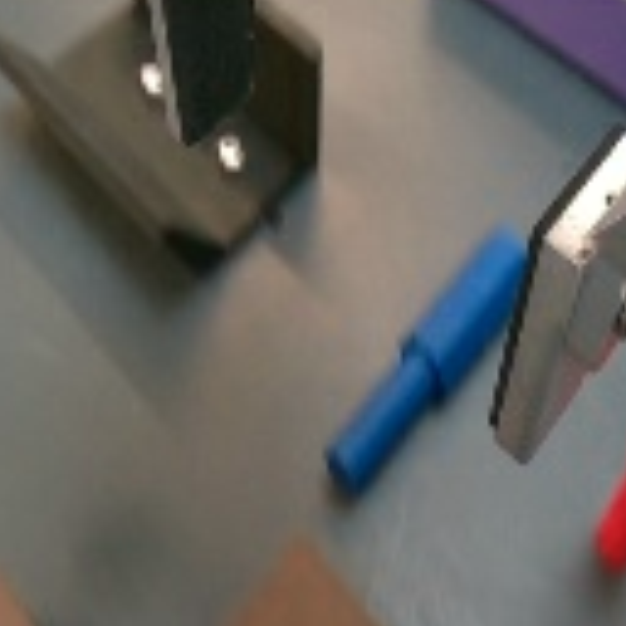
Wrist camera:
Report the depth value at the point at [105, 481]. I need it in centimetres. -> 27.0 centimetres.
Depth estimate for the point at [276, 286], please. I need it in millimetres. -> 311 millimetres from the camera.
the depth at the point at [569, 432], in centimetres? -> 28.1 centimetres from the camera.
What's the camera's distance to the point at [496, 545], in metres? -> Estimated at 0.261 metres.
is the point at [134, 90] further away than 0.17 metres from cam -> yes
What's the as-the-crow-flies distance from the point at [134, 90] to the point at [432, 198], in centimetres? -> Just about 13.9 centimetres.
